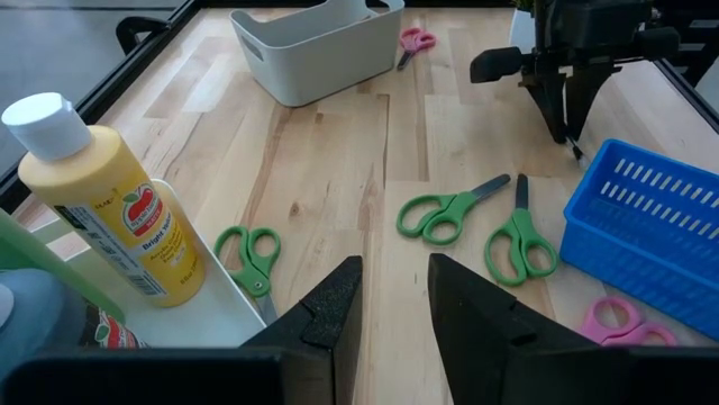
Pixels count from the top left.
Operator: A hand sweeping in sideways from the right side of the frame would come level with which one first, the green scissors at pixel (518, 228) or the pink scissors at pixel (633, 332)? Answer in JSON.
Robot: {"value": "the pink scissors"}
Operator: Would a leftward swipe starting at the yellow bottle at pixel (81, 170), as seen by the camera, head toward the green scissors at pixel (518, 228)? Answer in JSON.
Robot: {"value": "no"}
Operator: Which of the two gets the smaller horizontal pixel coordinate, the yellow bottle at pixel (81, 170) or the pink scissors at pixel (633, 332)? Answer in JSON.
Robot: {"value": "the yellow bottle"}
